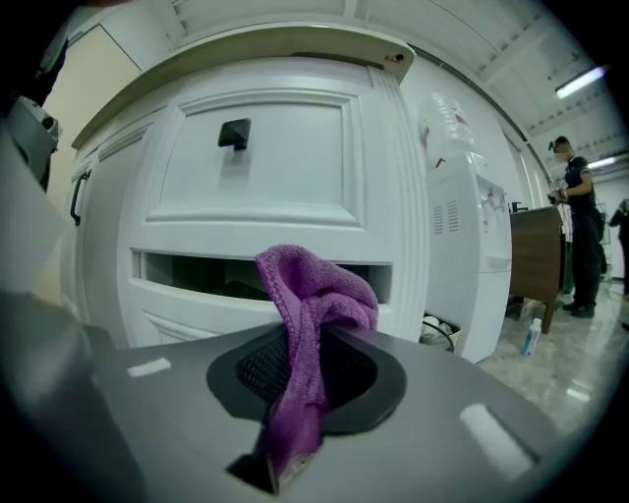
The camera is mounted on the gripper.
Which of the cloth at (x=316, y=295) and the spot at pixel (x=257, y=181) is at the greater distance from the camera?
the spot at pixel (x=257, y=181)
Estimate the camera's range to the spot at pixel (x=371, y=144). In millimetres, please.
118 mm
What's the depth of the spot at pixel (x=431, y=172) in this frame in millimetres?
539 mm
What depth does the camera see the spot at pixel (x=180, y=200) at in millimetres?
114 mm
What's the length of the vector from the spot at pixel (x=257, y=181) to the cloth at (x=316, y=295) in millimetres?
108 mm
How much distance separates the camera from the spot at pixel (x=321, y=162) in millimetres?
121 mm
